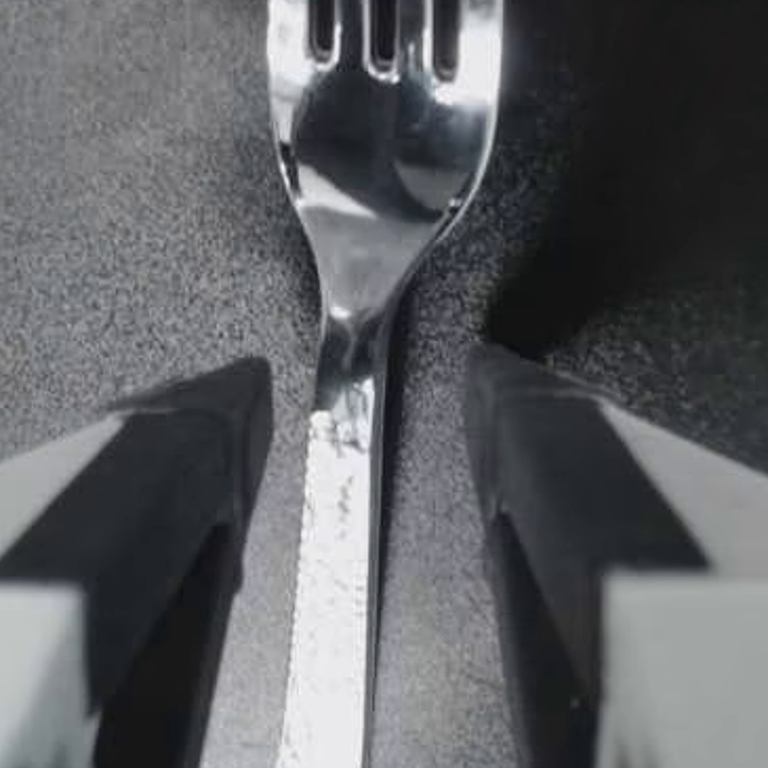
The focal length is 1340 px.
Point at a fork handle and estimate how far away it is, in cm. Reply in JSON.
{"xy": [331, 657], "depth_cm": 18.1}
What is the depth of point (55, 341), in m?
0.17
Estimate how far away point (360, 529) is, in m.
0.17
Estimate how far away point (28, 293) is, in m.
0.17
